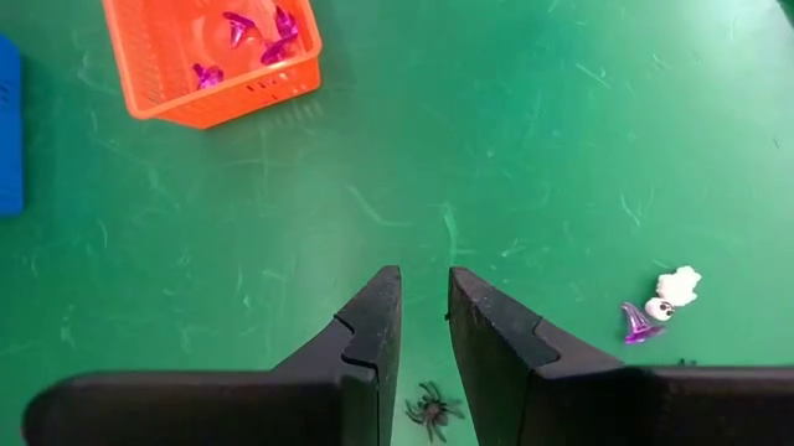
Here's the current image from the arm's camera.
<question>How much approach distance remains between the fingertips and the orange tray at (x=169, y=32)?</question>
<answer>About 214 millimeters.</answer>
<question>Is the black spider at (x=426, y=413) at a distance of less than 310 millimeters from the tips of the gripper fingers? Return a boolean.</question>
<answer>true</answer>
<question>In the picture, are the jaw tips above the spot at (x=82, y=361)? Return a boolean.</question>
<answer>True.</answer>
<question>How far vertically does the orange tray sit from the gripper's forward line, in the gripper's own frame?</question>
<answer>You need 82 millimeters up.</answer>
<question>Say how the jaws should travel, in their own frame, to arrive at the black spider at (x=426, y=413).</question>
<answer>Move 8 millimeters right, 133 millimeters down and 87 millimeters forward.</answer>
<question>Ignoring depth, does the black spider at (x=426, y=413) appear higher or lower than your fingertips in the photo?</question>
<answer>In the photo, the black spider at (x=426, y=413) appears lower than the fingertips.</answer>
